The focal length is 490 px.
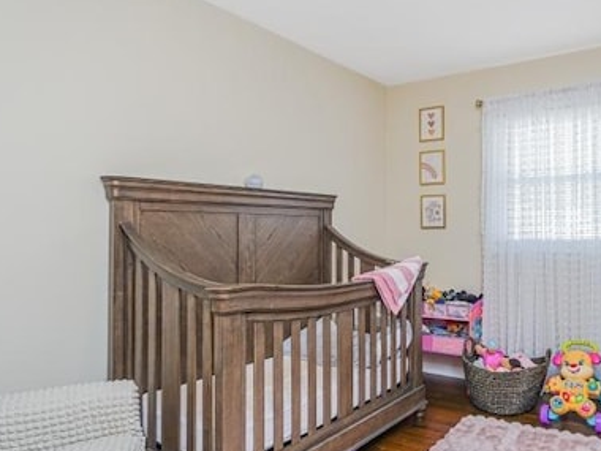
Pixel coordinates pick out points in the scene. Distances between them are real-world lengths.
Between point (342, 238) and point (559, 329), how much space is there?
1.59 metres

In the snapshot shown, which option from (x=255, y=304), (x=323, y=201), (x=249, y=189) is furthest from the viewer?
(x=323, y=201)

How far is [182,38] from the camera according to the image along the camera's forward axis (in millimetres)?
2615

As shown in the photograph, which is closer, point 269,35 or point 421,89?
point 269,35

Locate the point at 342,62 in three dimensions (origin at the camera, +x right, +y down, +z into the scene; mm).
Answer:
(321, -1203, 3620)

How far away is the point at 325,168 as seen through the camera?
353 centimetres

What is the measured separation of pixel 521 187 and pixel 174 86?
2.34 meters

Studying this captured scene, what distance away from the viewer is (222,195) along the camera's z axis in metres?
2.65

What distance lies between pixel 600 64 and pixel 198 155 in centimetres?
264

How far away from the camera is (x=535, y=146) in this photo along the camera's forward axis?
10.7ft

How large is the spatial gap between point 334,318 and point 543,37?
2.23 meters

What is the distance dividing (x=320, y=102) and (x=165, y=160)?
4.49ft

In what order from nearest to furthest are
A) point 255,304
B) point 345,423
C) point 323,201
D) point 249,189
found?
point 255,304 < point 345,423 < point 249,189 < point 323,201

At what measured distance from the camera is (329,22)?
9.59 feet

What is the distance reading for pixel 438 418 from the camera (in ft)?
9.46

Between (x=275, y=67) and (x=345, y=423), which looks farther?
(x=275, y=67)

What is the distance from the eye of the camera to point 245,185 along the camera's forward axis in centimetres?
289

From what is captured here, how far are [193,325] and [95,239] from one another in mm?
680

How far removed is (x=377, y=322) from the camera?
2.56 m

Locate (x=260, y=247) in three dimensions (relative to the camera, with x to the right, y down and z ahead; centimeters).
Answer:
(-22, 13, 290)

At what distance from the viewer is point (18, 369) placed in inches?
81.9

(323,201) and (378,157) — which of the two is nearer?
(323,201)

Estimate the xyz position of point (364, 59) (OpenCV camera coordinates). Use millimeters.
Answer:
(472, -1200, 3520)
